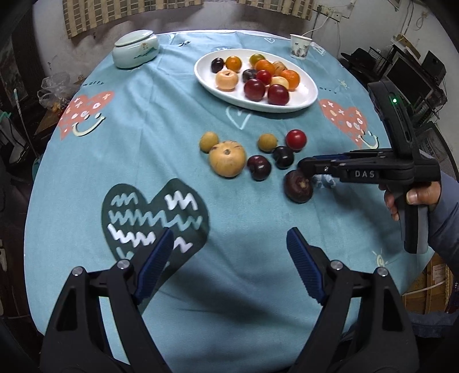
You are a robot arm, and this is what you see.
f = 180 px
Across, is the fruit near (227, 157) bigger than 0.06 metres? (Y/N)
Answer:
N
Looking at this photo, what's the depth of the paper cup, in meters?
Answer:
~0.383 metres
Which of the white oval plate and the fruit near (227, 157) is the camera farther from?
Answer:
the white oval plate
